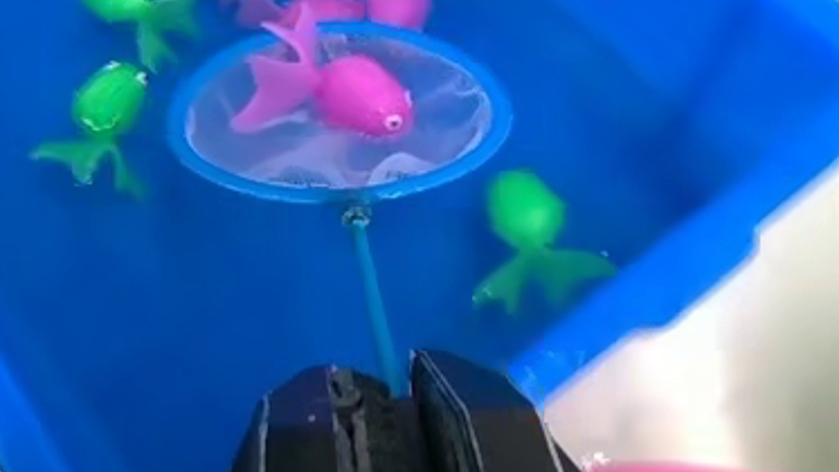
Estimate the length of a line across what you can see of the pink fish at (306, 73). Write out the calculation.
True size ≈ 3.4 cm
Edges: (253, 70), (394, 78)
Size in pixels = sqrt((394 - 253)^2 + (78 - 70)^2) = 141 px
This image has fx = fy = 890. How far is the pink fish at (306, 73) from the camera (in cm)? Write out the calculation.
Distance from the camera = focal length * true size / size in pixels = 890 * 3.4 / 141 = 21.5 cm
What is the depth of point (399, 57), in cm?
21.3
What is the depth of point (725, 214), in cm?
17.6
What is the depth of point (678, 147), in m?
0.231
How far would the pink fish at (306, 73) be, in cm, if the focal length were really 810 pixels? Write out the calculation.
Distance from the camera = focal length * true size / size in pixels = 810 * 3.4 / 141 = 19.5 cm
